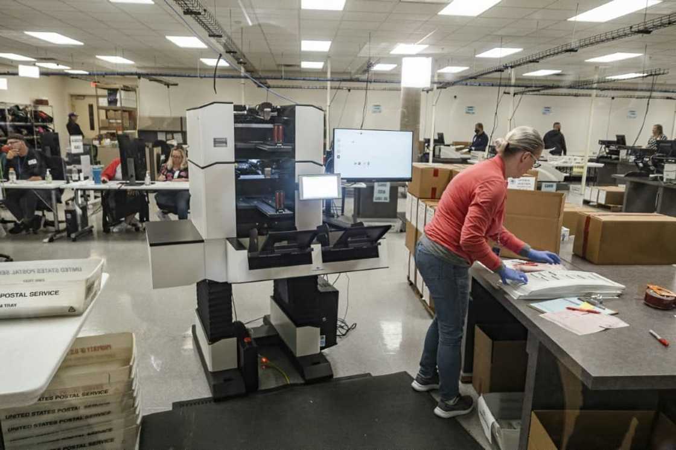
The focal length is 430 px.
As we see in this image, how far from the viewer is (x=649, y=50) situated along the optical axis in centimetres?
748

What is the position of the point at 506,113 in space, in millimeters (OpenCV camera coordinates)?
(4923, -3279, 12609)

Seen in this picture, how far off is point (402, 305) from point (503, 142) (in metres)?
1.93

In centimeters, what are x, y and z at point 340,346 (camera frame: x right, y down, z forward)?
(2, 79, 280)

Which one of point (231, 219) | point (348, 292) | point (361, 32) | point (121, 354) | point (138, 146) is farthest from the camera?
point (361, 32)

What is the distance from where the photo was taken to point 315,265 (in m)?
2.20

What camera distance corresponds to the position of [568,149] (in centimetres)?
1286

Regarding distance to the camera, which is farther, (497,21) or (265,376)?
(497,21)

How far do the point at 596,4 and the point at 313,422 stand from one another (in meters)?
5.69

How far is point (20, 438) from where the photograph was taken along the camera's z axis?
1543 mm

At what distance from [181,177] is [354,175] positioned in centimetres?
324

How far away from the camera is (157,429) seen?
2004 millimetres

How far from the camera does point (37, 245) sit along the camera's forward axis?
191 inches

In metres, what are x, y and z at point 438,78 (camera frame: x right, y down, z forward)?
(2.62, -3.82, 11.24)

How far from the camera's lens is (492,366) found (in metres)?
2.08

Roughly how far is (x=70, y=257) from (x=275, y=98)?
800 centimetres

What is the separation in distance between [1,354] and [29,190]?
537 cm

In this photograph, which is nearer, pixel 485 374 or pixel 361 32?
pixel 485 374

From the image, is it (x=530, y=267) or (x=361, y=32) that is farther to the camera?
(x=361, y=32)

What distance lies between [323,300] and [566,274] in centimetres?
126

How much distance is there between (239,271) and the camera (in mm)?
2064

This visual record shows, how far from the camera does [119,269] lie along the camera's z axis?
414 centimetres

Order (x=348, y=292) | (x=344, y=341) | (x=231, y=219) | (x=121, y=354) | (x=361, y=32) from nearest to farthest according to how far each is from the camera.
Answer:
(x=121, y=354)
(x=231, y=219)
(x=344, y=341)
(x=348, y=292)
(x=361, y=32)
